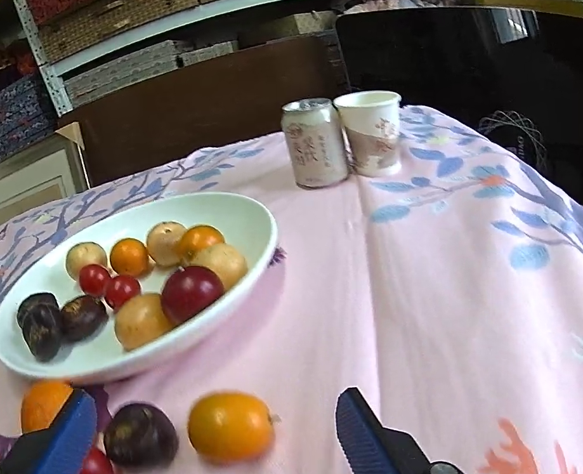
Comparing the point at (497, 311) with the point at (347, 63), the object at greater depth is the point at (347, 63).
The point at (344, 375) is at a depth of 8.0 inches.
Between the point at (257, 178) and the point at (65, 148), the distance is 37.3 inches.
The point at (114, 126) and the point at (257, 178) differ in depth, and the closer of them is the point at (257, 178).
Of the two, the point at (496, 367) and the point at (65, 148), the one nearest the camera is the point at (496, 367).
